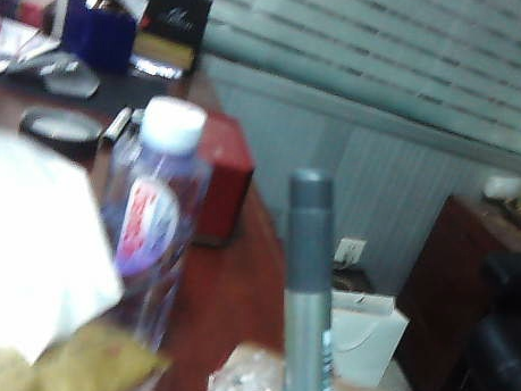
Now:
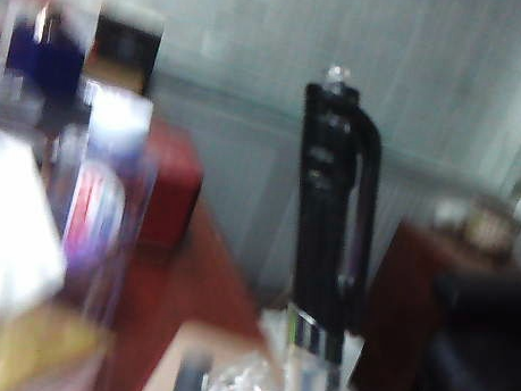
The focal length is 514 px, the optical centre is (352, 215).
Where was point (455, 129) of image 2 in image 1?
[508, 100]
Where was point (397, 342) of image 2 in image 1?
[444, 320]
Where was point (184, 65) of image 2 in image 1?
[231, 41]
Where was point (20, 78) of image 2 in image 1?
[74, 62]
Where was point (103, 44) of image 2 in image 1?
[153, 23]
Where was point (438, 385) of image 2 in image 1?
[486, 368]
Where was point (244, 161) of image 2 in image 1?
[291, 138]
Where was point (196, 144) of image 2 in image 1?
[244, 122]
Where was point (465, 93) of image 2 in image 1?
[520, 63]
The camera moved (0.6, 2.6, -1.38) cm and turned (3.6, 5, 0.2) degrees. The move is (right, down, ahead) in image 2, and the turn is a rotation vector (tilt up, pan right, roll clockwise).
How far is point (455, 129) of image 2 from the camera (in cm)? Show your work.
Match in image 1: (508, 100)
Lens distortion: small
Corrected for the turn = (508, 100) rotated by (-3.6, -5, -0.2) degrees = (458, 135)
Parallax in y = 135 − 129 = 6 px, too small to triangulate
Estimated depth ≈ 165.5 cm
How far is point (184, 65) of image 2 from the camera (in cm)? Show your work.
Match in image 1: (231, 41)
Lens distortion: small
Corrected for the turn = (231, 41) rotated by (-3.6, -5, -0.2) degrees = (185, 73)
Parallax in y = 73 − 65 = 8 px, too small to triangulate
Estimated depth ≈ 127.9 cm
